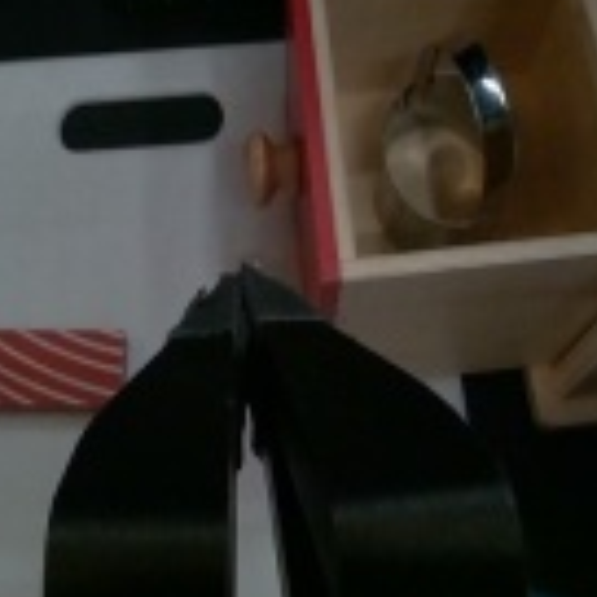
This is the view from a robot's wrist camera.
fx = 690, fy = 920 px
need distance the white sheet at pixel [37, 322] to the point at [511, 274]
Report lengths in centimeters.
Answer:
approx. 22.1 centimetres
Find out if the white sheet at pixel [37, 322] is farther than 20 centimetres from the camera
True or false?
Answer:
true
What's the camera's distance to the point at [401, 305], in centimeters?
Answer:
approx. 26.2 centimetres
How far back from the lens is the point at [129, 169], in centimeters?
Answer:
approx. 37.1 centimetres
